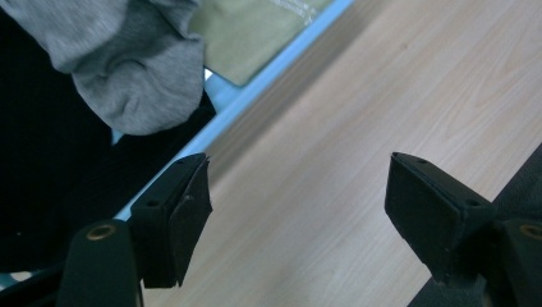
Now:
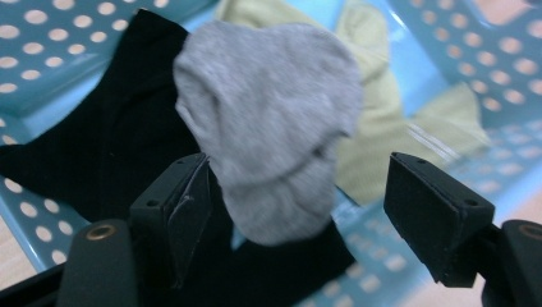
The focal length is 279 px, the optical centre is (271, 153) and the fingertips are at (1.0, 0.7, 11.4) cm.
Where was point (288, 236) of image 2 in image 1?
[160, 119]
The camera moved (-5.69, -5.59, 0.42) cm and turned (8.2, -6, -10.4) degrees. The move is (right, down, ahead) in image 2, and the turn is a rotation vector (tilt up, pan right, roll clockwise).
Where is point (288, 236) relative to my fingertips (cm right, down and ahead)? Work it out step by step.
Match in image 1: (160, 119)
Lens distortion: small
Without the rotation = (160, 119) rotated by (-8.2, 6, 10.4) degrees = (198, 143)
Disparity in y = 143 - 236 = -93 px
Pixels from centre = 143 - 153 = -10 px
Depth = (focal length * move down - pixels from centre * move ahead) / disparity = (279 * (-5.59) - (-10) * 0.42) / (-93) = (-1559.61 - (-4.2)) / (-93) = -1555.41 / (-93) = 16.7 cm
Right of the camera = (x - centre x) * depth / focal length = (288 - 271) * 16.7 / 279 = 1.0 cm
Down from the camera = (y - centre y) * depth / focal length = (236 - 153) * 16.7 / 279 = 5.0 cm
From the fingertips = (right, down, depth) - fingertips = (1.0, 5.0, 16.7) - (1.0, 0.7, 11.4) = (0.0, 4.3, 5.3) cm
Is that point where the fingertips would close? no
